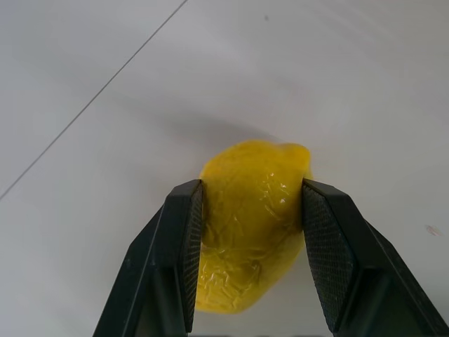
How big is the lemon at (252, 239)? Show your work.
Physical size ≈ 5.7 cm
Edge pixels: (251, 304), (256, 140)
Apparent size = √((256 − 251)² + (304 − 140)²) = 164 px
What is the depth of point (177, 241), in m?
0.065
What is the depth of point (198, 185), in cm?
8.9
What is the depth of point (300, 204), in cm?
9.3
